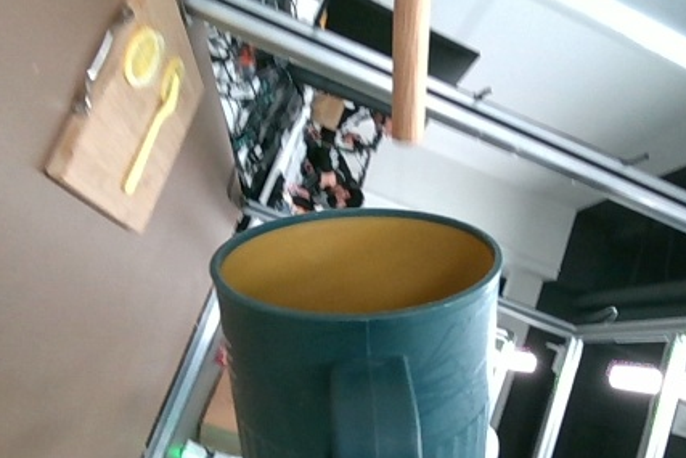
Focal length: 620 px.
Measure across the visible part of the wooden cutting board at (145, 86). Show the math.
Real size ≈ 24.1 cm
Edges: (92, 204), (179, 11)
Apparent size = √((179 − 92)² + (204 − 11)²) = 212 px
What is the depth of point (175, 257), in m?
1.258
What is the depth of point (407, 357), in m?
0.144
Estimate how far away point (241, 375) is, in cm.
15.9
